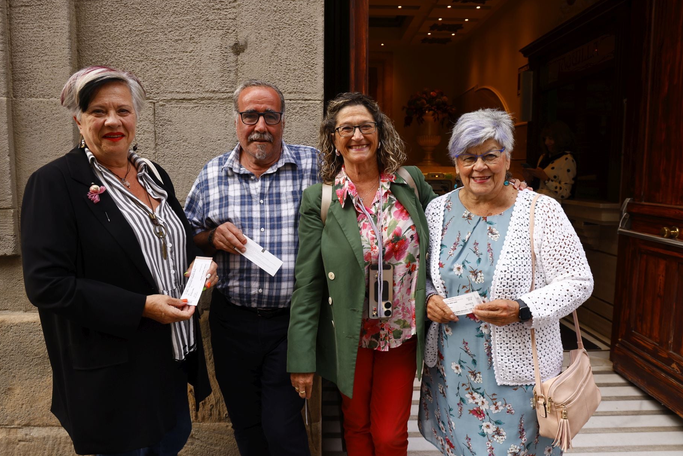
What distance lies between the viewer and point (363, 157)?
215cm

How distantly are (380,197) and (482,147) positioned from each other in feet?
1.59

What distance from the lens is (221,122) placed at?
277 centimetres

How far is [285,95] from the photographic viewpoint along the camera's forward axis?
275cm

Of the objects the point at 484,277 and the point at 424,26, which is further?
the point at 424,26

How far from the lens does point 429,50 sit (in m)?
11.2

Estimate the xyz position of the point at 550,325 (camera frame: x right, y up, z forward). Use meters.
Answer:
(0.87, -0.41, 2.04)

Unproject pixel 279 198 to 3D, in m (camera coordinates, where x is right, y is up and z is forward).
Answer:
(-0.29, 0.14, 2.30)

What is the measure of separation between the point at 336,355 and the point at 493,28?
8.61m

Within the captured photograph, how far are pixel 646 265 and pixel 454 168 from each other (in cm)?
384

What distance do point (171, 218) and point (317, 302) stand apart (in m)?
0.73

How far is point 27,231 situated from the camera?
5.54 ft

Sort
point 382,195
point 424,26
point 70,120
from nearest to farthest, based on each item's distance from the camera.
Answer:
point 382,195, point 70,120, point 424,26

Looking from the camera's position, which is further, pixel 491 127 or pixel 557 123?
pixel 557 123

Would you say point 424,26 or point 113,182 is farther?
point 424,26

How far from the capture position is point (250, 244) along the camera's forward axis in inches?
84.9

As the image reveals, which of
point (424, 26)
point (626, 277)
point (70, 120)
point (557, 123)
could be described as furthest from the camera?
point (424, 26)

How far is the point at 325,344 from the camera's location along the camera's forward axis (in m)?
2.24

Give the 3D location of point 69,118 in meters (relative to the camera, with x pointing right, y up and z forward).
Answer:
(-1.52, 0.61, 2.69)

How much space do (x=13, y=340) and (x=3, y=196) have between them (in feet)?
2.69

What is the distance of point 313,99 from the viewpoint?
275 centimetres

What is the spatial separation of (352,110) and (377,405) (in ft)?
4.48

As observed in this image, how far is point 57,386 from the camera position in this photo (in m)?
1.88
